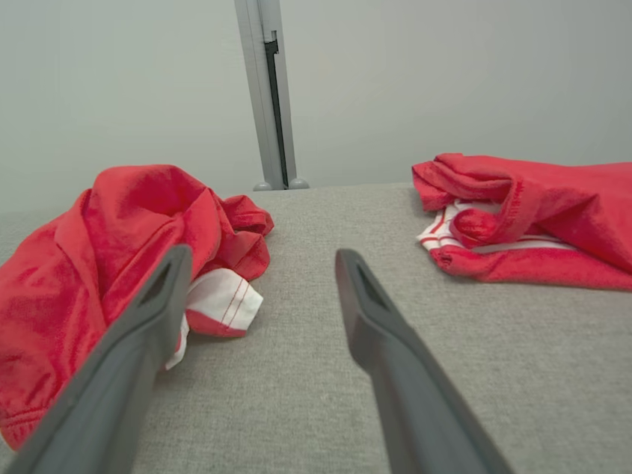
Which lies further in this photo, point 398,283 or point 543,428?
point 398,283

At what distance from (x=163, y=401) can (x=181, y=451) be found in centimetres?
3.0

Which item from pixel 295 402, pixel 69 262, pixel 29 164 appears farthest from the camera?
pixel 29 164

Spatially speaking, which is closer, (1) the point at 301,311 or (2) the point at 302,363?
(2) the point at 302,363

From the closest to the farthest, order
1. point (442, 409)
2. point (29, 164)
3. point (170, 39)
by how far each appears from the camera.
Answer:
point (442, 409) → point (170, 39) → point (29, 164)

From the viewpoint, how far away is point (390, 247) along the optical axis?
291 millimetres

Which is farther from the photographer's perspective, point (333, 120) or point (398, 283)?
point (333, 120)

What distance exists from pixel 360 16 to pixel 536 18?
0.813ft

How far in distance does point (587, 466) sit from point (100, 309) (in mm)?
216

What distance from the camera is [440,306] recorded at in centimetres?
23.5

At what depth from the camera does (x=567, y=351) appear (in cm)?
20.6

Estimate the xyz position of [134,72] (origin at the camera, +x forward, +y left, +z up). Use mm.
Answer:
(590, 310, 284)

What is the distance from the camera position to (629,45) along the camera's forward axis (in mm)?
565

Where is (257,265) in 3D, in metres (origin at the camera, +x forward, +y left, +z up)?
(0.269, 0.043, -0.020)

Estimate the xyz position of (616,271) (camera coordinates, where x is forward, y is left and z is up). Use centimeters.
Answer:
(24.6, -18.5, -2.1)

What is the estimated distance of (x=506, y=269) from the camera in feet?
0.81

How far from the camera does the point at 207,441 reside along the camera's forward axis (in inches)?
6.63

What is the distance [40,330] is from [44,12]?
2.162 ft

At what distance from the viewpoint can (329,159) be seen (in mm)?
677

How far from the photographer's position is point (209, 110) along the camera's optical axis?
2.049ft

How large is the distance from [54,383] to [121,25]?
0.61 metres

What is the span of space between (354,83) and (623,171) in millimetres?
390

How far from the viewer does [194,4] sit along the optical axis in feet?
1.76
